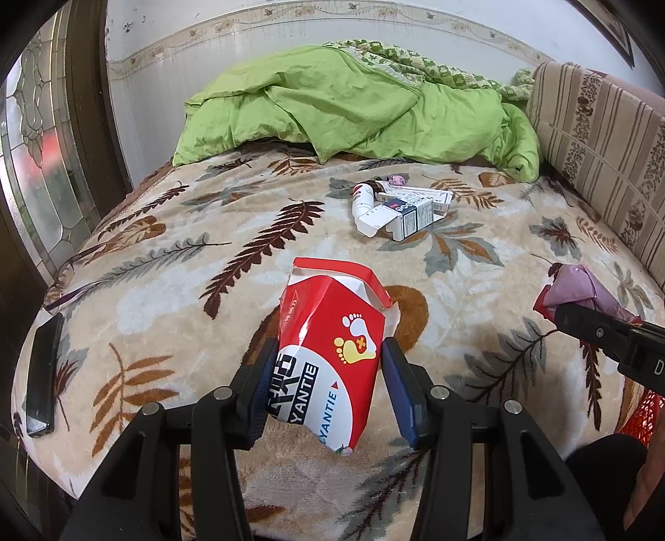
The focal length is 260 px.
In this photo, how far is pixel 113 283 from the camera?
239 millimetres

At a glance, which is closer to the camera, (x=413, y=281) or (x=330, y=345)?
(x=330, y=345)

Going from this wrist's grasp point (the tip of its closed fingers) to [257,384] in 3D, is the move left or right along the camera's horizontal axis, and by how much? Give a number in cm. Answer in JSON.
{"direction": "left", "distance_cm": 2.6}

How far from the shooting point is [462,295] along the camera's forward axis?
22.3cm

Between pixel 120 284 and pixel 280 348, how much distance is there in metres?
0.281

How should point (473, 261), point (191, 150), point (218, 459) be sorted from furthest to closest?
point (191, 150) → point (473, 261) → point (218, 459)

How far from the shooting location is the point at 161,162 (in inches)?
32.52

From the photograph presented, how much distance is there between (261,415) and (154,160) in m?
1.171

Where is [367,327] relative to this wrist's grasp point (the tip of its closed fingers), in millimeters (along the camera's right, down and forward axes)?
(16, -12, -17)

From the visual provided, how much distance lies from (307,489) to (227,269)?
0.219 m

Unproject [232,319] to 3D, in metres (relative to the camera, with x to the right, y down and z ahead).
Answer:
(-0.083, 0.035, 0.201)

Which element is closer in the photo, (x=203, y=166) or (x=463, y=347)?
(x=463, y=347)

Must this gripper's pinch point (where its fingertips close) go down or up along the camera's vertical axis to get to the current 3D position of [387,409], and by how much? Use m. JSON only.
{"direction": "down", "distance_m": 0.048}

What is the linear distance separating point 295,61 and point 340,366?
698 millimetres

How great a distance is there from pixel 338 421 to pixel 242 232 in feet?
0.906

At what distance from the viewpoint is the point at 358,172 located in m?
0.471

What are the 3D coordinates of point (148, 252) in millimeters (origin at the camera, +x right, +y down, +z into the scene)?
(-256, -35, 288)

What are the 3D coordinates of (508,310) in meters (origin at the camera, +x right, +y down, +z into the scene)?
(0.170, 0.031, 0.201)

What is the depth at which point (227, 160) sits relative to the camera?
55.7cm

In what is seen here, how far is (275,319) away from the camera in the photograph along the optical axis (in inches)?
7.96

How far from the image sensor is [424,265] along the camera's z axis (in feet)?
0.855

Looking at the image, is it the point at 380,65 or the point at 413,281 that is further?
the point at 380,65

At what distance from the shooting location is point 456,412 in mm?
65

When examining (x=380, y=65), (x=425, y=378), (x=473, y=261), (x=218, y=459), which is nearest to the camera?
(x=218, y=459)

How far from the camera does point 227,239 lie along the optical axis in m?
0.300

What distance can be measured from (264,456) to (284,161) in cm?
54.9

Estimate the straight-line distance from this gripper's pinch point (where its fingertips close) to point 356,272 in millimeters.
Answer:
40
